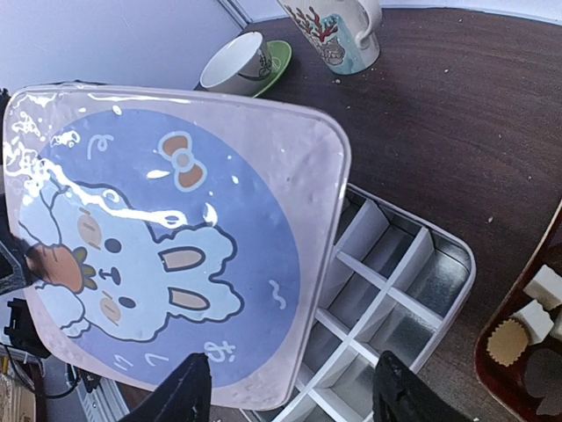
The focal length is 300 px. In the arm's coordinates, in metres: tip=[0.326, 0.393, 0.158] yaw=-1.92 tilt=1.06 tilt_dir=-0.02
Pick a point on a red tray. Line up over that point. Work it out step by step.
Red tray: at (502, 381)
Spot straight below the gripper: (386, 365)
Gap right in the image ≈ 0.085 m
Gap up in the image ≈ -0.030 m
Image right, in the arm's axes = (cos(yaw), sin(yaw)) = (cos(-1.92), sin(-1.92)) = (-0.342, -0.940)
Image up, in the arm's axes = (-sin(yaw), cos(yaw)) = (0.940, -0.342)
Move = gap right · image right + gap up · image up = 0.085 · (-0.342, -0.940) + (-0.030) · (0.940, -0.342) = (-0.057, -0.070) m
Goal = tip + move = (0.326, 0.393) + (-0.057, -0.070) = (0.269, 0.323) m
Length of the move = √((-0.057)² + (-0.070)²) = 0.090 m
Lined up before moving (within 0.02 m)? 0.090 ≥ 0.02, so no
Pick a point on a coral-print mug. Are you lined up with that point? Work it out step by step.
Coral-print mug: at (338, 26)
Spot straight below the gripper: (386, 365)
Gap right in the image ≈ 0.038 m (measured parallel to the ground, though from here the point appears left of the landing spot)
Gap up in the image ≈ 0.315 m
Image right, in the arm's axes = (cos(yaw), sin(yaw)) = (cos(-1.92), sin(-1.92)) = (-0.342, -0.940)
Image up, in the arm's axes = (-sin(yaw), cos(yaw)) = (0.940, -0.342)
Move = gap right · image right + gap up · image up = 0.038 · (-0.342, -0.940) + 0.315 · (0.940, -0.342) = (0.283, -0.143) m
Goal = tip + move = (0.326, 0.393) + (0.283, -0.143) = (0.609, 0.250) m
Length of the move = √(0.283² + (-0.143)²) = 0.317 m
Lined up (within 0.02 m)? 0.317 ≥ 0.02, so no
